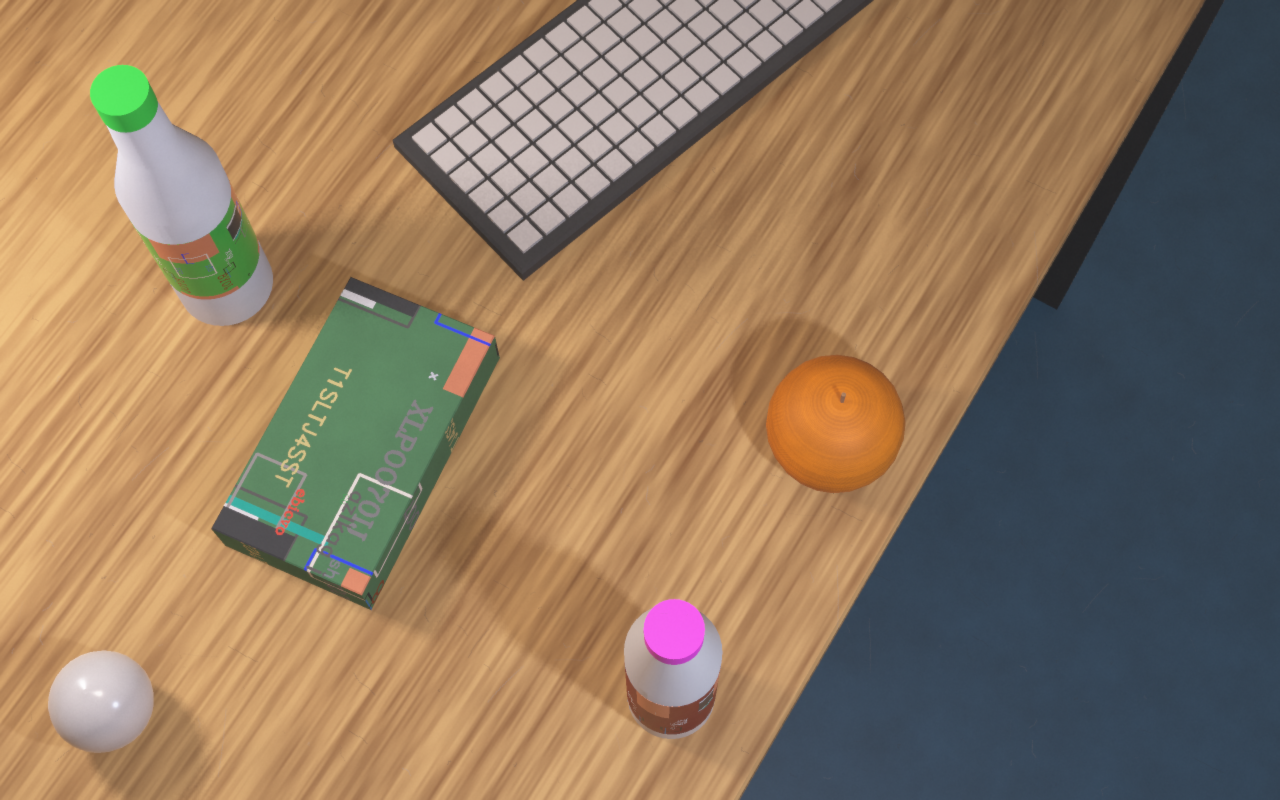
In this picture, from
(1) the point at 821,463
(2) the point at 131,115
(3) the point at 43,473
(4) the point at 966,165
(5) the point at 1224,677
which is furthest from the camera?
(5) the point at 1224,677

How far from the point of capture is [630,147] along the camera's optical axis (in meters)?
1.095

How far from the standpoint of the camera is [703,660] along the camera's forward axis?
0.856 m

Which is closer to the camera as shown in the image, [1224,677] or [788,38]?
[788,38]

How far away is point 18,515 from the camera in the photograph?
1.026 m

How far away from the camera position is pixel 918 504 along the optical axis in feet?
5.474

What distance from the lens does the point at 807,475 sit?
3.225 feet

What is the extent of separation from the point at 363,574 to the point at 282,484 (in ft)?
0.244

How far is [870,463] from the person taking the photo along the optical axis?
0.974 m

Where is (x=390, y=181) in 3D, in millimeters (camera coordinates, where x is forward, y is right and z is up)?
(1107, -162, 142)

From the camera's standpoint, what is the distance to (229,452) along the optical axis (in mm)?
1040

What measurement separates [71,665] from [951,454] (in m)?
0.975

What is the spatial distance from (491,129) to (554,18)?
9.5 centimetres

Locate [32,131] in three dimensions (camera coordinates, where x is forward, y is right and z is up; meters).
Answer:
(1.122, -0.401, 0.177)

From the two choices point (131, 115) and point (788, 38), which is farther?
point (788, 38)

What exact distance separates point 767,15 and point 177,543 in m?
0.510

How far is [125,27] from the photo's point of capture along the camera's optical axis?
115.1 cm
